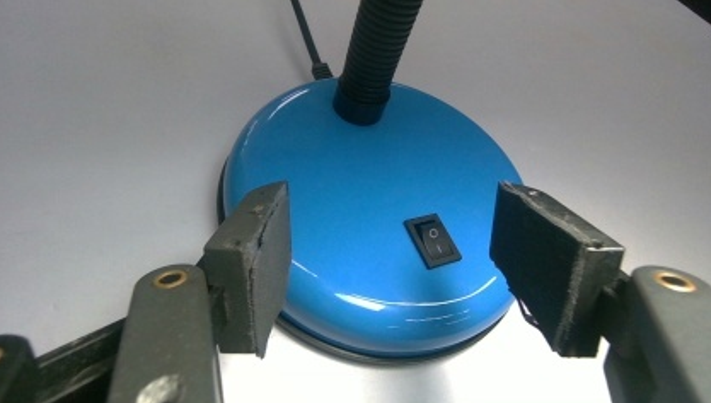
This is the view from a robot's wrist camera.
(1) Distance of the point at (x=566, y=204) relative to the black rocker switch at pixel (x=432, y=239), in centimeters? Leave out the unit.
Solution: 11.4
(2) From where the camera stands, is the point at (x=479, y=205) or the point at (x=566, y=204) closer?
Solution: point at (x=479, y=205)
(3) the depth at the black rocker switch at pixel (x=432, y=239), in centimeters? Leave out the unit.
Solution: 14.1
